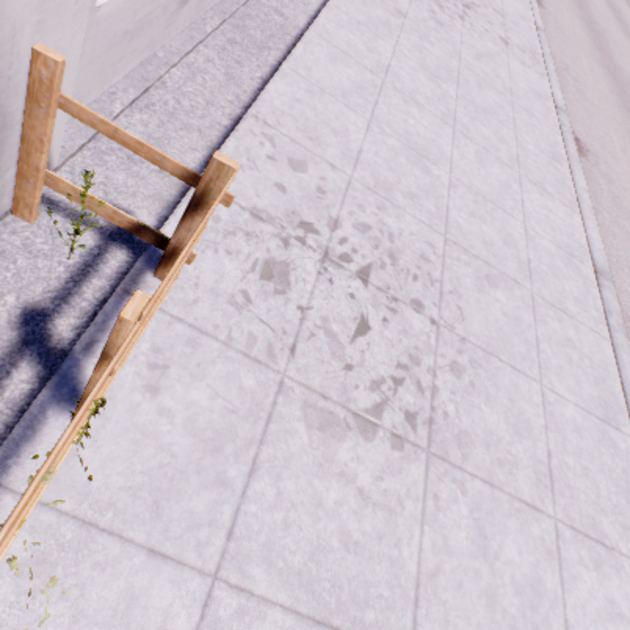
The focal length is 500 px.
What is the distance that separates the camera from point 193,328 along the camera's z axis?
11.3 ft

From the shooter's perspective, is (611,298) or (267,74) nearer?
(267,74)

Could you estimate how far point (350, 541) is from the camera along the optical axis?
3286 millimetres

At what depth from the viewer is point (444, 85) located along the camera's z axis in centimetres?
765

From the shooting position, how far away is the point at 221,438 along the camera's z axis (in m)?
3.19

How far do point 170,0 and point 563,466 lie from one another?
5450 millimetres

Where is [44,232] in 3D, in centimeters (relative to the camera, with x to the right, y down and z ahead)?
(-183, -57, 338)

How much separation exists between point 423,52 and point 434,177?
11.2 ft

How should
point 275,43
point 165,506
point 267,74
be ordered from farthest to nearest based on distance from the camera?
point 275,43, point 267,74, point 165,506

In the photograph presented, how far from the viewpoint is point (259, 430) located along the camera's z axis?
3327 millimetres

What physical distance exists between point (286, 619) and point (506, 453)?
2268mm

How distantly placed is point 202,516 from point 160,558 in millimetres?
282

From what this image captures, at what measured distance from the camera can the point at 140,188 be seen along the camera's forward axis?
394 centimetres

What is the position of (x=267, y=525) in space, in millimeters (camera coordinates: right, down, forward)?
(-270, 1177, 3084)

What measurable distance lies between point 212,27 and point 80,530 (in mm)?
5179

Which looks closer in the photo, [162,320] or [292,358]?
[162,320]

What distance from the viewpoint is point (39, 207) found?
11.3ft

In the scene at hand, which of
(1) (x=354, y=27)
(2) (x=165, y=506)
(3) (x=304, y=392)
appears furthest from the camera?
(1) (x=354, y=27)

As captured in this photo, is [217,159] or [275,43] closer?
[217,159]

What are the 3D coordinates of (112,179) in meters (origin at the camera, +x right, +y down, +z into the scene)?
(-1.59, -1.07, 3.85)

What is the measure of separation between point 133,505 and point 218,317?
1263 millimetres

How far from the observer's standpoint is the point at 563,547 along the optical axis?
4111 mm

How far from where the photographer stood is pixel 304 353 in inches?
149
